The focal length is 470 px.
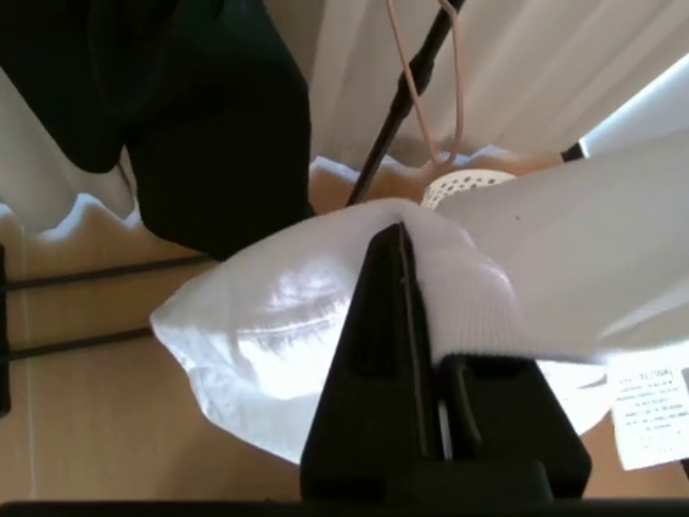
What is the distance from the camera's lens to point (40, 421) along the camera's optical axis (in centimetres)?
107.2

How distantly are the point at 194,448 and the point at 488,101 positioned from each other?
3.732 ft

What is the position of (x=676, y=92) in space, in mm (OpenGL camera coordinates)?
(899, 450, -1192)

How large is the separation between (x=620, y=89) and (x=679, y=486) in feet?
3.923

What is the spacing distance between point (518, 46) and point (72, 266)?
1195 mm

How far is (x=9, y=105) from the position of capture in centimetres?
87.6

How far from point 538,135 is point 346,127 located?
67.3 centimetres

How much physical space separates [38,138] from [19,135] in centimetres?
3.9

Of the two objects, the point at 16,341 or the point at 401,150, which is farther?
the point at 401,150

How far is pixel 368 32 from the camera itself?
0.949m

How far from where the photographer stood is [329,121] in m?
1.205

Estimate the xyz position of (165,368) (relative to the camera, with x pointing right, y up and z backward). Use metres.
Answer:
(-0.426, -0.264, -1.163)

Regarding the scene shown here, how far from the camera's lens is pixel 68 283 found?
1.203 metres

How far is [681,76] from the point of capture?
46.30 inches

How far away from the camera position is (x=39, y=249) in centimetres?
122.2

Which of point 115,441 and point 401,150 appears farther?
point 401,150

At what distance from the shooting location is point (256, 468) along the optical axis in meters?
1.110

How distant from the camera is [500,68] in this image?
1.097 m

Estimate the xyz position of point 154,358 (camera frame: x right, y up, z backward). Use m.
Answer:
(-0.455, -0.241, -1.168)

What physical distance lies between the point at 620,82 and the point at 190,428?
1.440 meters

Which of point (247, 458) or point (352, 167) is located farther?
point (352, 167)
